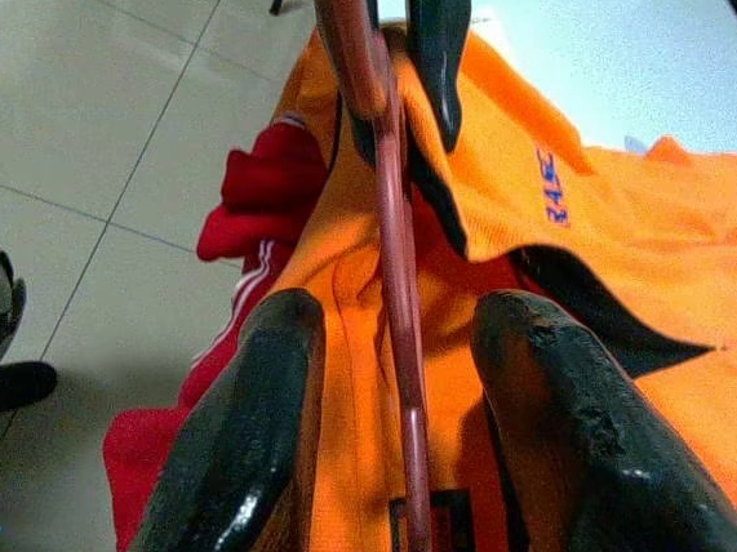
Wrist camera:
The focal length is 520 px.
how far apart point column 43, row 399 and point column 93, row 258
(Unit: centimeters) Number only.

24.1

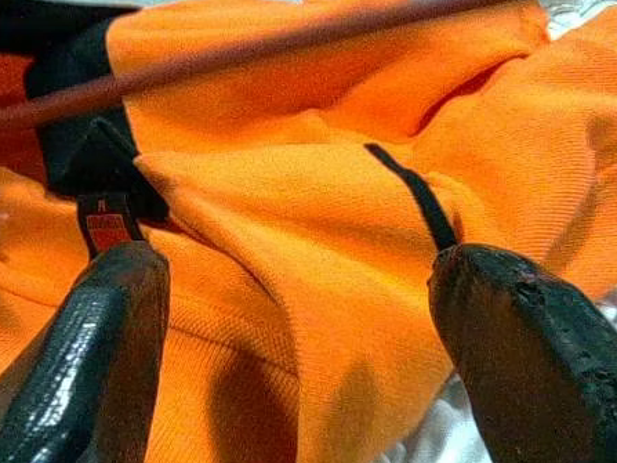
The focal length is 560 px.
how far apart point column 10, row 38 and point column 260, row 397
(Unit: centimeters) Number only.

15.9

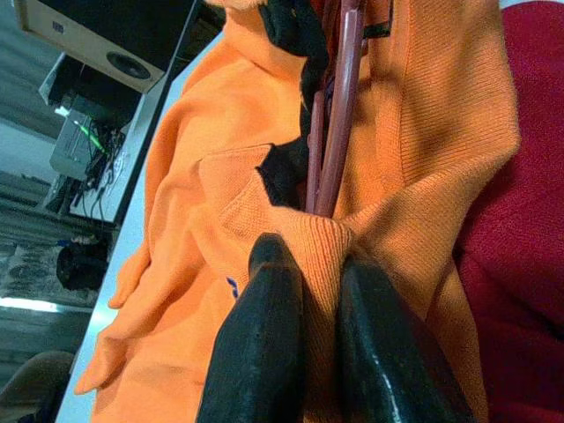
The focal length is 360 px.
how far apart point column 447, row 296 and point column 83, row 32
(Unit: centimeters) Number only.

99.1

